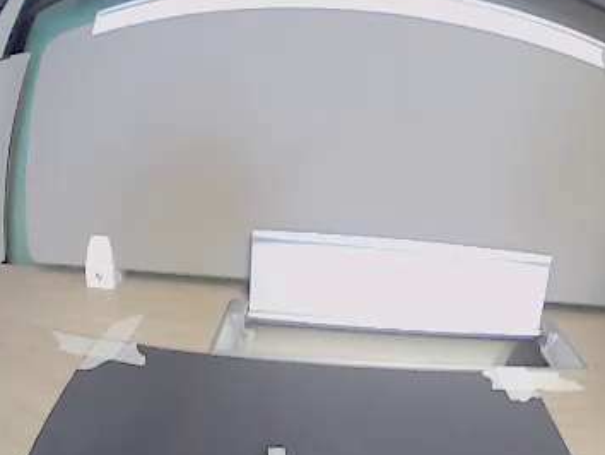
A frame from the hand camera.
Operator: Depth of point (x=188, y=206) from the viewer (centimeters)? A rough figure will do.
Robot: About 49 centimeters
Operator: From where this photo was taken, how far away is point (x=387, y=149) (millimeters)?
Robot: About 460 millimeters
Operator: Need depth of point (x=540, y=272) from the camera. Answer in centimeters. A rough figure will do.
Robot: About 47 centimeters
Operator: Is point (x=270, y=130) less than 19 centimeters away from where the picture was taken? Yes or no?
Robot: No
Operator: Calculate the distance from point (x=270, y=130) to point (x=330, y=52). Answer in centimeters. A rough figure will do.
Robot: About 10 centimeters
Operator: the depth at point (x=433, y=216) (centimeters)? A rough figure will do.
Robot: About 48 centimeters
